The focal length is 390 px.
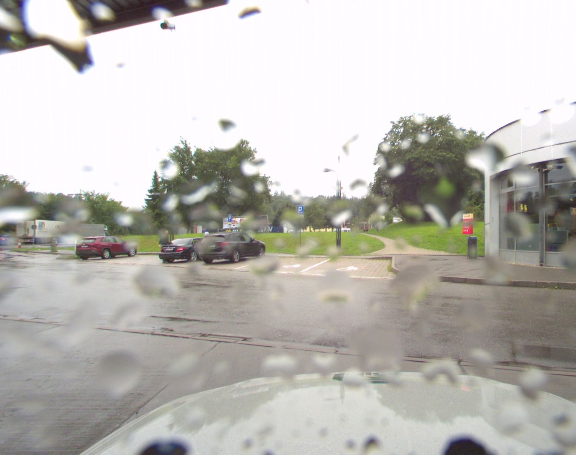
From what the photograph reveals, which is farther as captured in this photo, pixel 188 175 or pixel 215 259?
pixel 188 175

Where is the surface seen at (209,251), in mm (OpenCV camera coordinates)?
(-3812, 1229, 20908)

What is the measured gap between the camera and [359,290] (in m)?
9.58

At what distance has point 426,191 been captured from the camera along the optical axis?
4509 centimetres

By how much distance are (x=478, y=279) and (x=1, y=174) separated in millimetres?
76689

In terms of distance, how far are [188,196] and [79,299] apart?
161 ft

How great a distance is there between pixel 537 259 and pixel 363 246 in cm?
1260

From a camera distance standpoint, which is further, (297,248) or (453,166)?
(453,166)

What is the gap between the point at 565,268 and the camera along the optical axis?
1092 centimetres

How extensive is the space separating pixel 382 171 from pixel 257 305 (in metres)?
37.5

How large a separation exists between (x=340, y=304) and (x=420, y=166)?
34996mm

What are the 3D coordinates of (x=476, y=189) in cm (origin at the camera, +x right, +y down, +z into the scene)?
(2038, -402, 3878)

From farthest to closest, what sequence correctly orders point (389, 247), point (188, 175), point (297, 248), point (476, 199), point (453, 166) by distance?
point (188, 175), point (453, 166), point (476, 199), point (297, 248), point (389, 247)

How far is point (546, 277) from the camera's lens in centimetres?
917

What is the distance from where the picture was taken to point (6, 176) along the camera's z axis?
227ft

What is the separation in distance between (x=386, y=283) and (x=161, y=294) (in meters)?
5.77

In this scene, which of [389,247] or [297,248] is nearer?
[389,247]

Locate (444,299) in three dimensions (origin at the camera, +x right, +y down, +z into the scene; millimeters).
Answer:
(3395, 1534, 7858)

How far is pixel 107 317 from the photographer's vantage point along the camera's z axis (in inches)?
304

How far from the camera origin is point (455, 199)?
37.9m

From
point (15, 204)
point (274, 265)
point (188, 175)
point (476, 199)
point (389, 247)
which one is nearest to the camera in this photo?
point (274, 265)

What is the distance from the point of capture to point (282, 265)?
18314 mm

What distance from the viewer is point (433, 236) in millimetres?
27505
